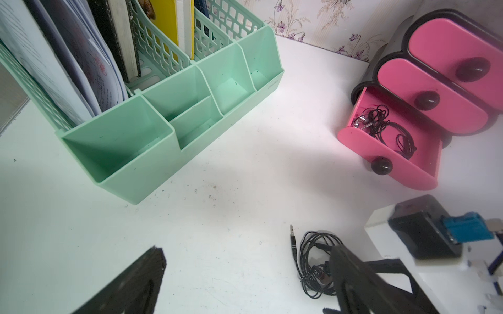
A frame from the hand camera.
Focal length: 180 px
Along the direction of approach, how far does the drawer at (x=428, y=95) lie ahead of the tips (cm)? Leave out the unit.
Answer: 23.4
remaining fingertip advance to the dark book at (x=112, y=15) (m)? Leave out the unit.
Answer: 0.214
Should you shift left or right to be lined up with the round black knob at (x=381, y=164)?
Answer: right
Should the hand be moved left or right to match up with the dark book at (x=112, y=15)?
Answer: left
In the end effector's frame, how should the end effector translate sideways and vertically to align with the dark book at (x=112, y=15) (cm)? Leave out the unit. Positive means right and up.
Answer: (-17.4, 13.6)
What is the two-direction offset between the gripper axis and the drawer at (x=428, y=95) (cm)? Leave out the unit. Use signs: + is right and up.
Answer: (29.4, 4.0)
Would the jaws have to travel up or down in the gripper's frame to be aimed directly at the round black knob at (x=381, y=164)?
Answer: down
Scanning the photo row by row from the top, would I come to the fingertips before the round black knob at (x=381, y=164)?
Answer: Nope.
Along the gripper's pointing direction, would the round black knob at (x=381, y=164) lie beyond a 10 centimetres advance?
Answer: Yep.
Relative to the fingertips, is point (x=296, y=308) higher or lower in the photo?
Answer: Lower.
